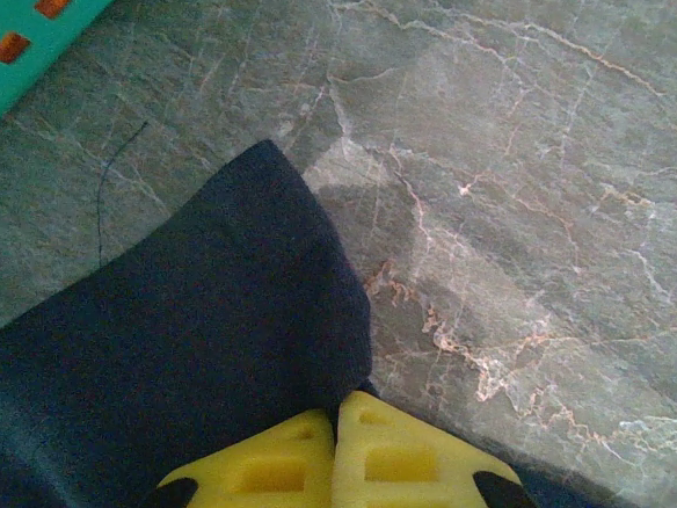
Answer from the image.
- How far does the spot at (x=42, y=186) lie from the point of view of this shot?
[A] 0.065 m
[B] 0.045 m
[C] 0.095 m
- C
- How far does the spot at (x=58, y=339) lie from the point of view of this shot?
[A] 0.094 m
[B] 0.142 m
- A
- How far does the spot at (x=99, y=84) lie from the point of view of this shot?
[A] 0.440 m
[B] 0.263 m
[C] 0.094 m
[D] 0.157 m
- C
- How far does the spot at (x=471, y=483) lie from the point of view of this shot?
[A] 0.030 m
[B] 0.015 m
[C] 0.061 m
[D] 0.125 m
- C
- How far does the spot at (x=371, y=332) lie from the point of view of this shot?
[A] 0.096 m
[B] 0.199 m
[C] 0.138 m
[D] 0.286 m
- A
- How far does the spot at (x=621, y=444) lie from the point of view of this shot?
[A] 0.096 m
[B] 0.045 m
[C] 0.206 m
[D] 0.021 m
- A
